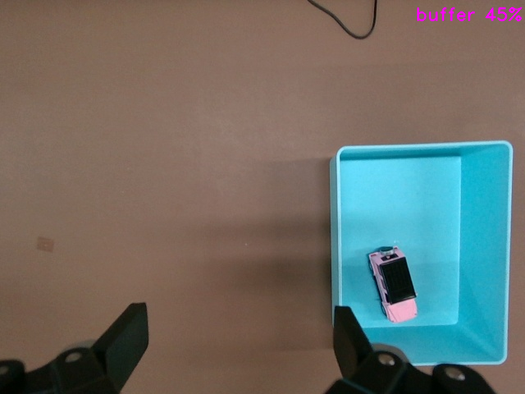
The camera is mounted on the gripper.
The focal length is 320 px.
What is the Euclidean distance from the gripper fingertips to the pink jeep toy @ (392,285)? 39.9 centimetres
